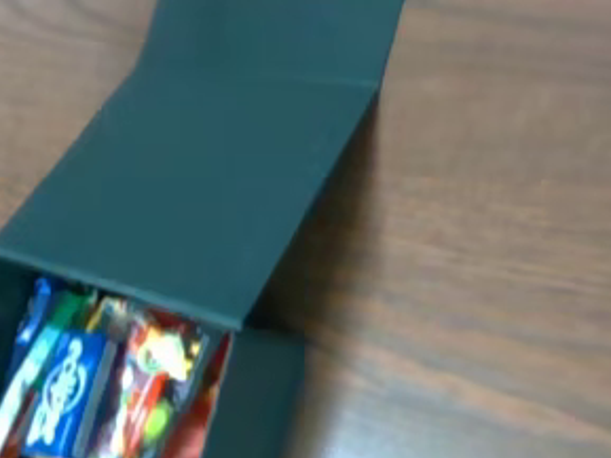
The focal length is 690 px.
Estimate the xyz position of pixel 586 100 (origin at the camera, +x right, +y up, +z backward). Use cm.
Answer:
(15.3, 6.9, -38.0)

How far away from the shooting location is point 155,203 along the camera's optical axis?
42.2 cm

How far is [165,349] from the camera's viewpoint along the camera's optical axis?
0.39 metres

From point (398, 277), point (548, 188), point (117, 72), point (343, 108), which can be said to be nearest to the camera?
point (548, 188)

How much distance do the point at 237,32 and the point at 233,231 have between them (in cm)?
17.3

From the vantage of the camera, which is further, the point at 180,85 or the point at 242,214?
the point at 180,85

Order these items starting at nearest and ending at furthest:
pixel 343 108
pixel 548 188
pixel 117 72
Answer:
1. pixel 548 188
2. pixel 343 108
3. pixel 117 72

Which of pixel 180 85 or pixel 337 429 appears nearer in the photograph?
pixel 337 429

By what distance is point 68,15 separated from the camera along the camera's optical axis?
1.901 feet

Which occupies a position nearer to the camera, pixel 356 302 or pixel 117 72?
pixel 356 302

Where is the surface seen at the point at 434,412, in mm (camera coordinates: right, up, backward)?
(72, -102, -374)

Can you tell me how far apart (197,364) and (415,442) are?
0.13 m

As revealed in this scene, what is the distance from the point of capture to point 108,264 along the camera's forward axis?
15.75 inches

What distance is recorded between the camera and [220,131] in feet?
1.47

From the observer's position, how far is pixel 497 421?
0.36 metres

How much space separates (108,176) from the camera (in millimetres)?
450

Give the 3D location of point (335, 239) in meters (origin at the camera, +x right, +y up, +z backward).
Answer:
(0.018, -0.007, -0.425)

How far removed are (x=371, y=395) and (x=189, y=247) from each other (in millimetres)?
135

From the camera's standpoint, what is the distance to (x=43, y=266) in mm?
416

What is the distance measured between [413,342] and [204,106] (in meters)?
0.21

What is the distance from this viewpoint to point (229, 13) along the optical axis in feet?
1.64

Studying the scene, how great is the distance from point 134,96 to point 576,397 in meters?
0.35

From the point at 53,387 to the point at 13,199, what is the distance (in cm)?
21.3
